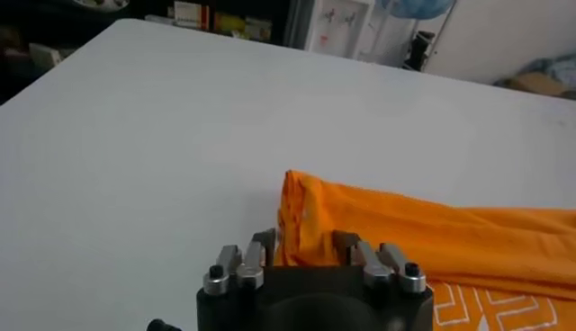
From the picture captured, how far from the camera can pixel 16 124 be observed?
273 mm

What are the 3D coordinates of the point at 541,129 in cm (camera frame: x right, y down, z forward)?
(47.2, -7.7, 54.8)

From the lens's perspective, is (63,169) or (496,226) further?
(496,226)

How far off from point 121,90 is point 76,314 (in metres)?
0.270

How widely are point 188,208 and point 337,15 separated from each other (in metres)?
1.437

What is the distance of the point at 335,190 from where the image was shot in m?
0.275

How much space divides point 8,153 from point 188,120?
0.513 feet

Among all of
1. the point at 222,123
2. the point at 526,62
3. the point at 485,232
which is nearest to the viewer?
the point at 485,232

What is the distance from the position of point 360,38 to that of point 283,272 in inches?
61.25

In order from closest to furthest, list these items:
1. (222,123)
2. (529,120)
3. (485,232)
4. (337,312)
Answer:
(337,312), (485,232), (222,123), (529,120)

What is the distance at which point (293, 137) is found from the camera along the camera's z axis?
353mm

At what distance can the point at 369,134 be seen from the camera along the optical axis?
39.6cm

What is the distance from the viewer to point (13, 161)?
240 mm

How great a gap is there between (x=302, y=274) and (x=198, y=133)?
0.686 ft

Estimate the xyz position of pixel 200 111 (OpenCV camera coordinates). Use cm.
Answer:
(-10.5, -6.9, 35.4)

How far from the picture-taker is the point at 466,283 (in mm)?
252

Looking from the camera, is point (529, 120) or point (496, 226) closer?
point (496, 226)

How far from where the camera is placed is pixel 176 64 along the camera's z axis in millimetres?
436

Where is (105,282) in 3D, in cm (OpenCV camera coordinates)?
(-11.4, 7.0, 18.4)

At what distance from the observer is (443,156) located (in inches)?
15.47

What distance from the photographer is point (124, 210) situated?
227 mm

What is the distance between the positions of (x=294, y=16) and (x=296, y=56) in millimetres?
1173

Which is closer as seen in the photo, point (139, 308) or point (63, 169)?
point (139, 308)
